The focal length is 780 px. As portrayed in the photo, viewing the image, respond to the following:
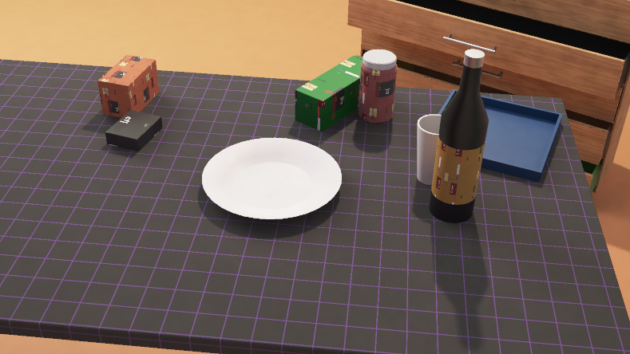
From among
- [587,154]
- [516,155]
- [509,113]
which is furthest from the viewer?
[587,154]

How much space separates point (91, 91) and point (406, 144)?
68.2 cm

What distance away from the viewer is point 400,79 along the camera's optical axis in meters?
2.59

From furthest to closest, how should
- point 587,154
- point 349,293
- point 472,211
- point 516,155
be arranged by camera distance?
point 587,154 → point 516,155 → point 472,211 → point 349,293

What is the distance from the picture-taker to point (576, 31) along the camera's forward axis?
2328mm

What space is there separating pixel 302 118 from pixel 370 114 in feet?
0.45

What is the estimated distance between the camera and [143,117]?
5.003 feet

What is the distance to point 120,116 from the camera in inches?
61.97

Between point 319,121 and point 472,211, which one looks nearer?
point 472,211

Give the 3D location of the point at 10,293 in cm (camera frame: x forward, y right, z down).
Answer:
(116.6, -45.4, 17.3)

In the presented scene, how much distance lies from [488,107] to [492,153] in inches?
6.97

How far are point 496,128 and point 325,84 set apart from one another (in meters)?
0.36

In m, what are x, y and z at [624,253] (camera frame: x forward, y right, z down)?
(2.224, 0.891, 0.220)

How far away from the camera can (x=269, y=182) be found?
1.40 m

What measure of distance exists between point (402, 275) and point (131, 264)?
42.6cm

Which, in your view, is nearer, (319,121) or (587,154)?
(319,121)

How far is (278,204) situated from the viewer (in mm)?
1346

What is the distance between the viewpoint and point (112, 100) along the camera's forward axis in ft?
5.11

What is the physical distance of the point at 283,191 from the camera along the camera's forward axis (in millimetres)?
1377

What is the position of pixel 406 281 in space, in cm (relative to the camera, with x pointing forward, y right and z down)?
(120.2, 14.1, 16.2)

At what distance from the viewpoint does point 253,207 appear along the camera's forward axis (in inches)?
52.59

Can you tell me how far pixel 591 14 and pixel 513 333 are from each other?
1354mm
